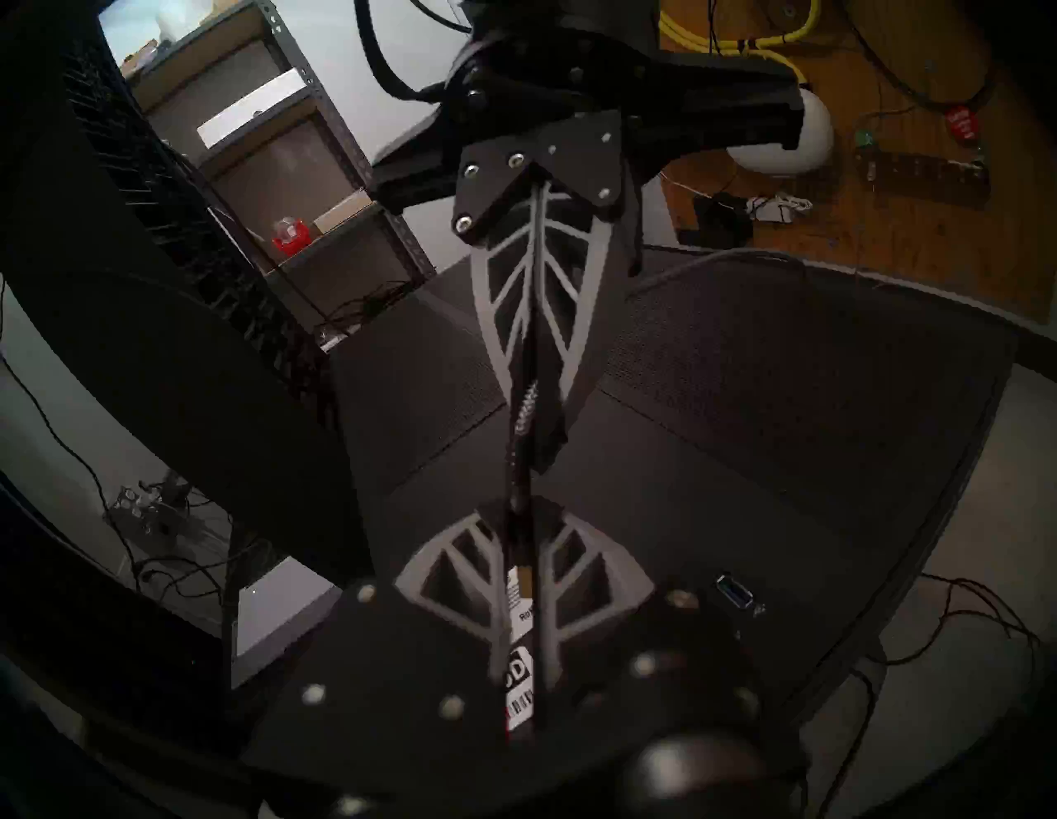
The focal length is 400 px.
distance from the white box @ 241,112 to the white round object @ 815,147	1491 millimeters
